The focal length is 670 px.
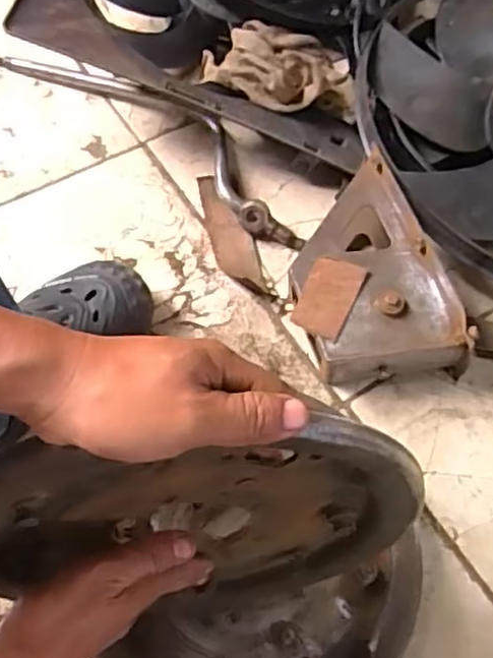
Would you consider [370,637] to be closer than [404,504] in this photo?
No

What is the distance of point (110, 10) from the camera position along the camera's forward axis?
0.787 metres

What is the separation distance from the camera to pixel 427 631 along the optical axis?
1.909 ft

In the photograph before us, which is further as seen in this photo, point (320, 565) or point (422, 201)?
point (422, 201)

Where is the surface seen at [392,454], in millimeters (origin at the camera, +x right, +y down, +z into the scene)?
(78, 67, 362)

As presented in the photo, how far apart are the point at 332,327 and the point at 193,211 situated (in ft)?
0.754

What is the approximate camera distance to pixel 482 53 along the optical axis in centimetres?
79.5

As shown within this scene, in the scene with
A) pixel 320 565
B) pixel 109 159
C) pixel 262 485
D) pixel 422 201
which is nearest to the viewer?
pixel 262 485

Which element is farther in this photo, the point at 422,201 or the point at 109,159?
the point at 109,159

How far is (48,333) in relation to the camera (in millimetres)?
288

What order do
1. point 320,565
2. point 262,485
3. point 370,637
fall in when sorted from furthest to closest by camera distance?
point 370,637
point 320,565
point 262,485

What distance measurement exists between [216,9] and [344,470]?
24.84 inches

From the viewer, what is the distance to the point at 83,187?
0.774 m

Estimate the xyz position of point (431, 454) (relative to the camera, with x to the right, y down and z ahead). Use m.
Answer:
(0.179, 0.122, 0.655)

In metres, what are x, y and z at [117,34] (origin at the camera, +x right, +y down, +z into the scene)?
(-0.145, -0.327, 0.753)

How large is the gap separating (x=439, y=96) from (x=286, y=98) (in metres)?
0.167

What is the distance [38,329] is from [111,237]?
0.473 meters

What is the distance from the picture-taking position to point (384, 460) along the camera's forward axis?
0.359 meters

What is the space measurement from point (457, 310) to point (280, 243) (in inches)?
8.41

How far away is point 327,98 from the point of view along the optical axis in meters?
0.769

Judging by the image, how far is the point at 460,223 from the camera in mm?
700

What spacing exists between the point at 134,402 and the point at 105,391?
0.014m

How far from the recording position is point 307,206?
30.98 inches
